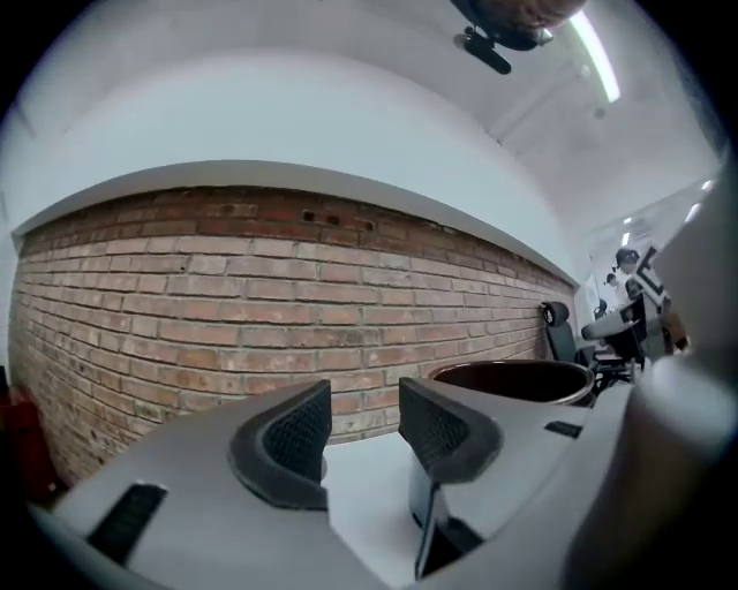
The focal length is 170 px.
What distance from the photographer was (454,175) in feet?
1.832

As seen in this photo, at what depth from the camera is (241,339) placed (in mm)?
360

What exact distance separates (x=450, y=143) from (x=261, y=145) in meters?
0.794

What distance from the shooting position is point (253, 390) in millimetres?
342

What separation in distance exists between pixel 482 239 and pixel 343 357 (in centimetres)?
83.8

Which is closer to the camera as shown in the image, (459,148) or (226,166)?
(226,166)

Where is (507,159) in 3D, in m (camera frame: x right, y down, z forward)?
(1.057, -1.003, 0.891)

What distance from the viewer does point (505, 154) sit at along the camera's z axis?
34.61 inches

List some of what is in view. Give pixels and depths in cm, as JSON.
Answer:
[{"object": "pot", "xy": [512, 378], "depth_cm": 23.3}]

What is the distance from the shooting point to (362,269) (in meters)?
0.505

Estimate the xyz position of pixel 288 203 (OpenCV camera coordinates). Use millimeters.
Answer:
(-234, -275, 472)

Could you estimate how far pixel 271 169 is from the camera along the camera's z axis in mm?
355

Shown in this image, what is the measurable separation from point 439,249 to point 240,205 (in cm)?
69.5

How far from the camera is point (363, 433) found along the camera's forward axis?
0.395 metres

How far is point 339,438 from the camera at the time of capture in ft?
1.227

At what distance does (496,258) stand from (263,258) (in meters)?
1.012

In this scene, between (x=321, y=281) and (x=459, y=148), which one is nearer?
(x=321, y=281)
